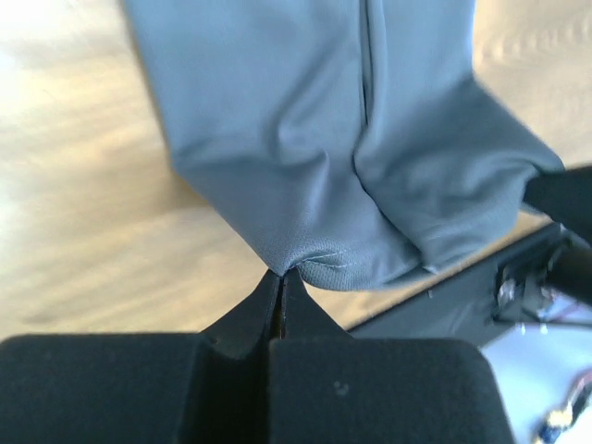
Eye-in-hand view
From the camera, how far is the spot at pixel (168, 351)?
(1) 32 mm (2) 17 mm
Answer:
(1) 32 mm
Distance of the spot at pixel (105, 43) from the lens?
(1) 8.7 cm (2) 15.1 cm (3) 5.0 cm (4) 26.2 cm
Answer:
(2) 15.1 cm
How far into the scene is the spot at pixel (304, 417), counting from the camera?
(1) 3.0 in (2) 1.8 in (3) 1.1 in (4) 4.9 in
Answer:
(3) 1.1 in
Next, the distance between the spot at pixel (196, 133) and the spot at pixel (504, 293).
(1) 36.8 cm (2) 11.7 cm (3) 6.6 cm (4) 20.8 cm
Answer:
(1) 36.8 cm
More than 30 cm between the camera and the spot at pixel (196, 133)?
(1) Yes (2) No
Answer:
(2) No
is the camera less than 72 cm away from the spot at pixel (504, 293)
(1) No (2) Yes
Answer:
(2) Yes
